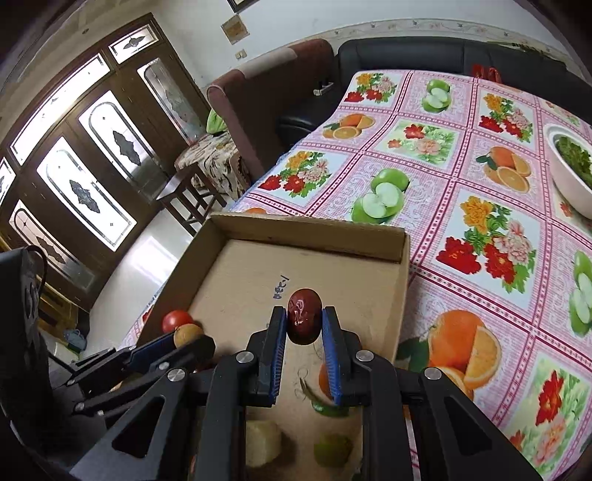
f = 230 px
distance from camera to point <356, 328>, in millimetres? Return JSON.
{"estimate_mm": 158}
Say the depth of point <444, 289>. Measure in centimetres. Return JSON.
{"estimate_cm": 15.0}
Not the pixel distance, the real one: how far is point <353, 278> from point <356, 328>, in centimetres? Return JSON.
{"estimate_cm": 4.2}
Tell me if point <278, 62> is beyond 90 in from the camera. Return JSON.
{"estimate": false}
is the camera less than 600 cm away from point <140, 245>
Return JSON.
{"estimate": true}
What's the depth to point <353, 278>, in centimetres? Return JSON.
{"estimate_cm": 18.2}
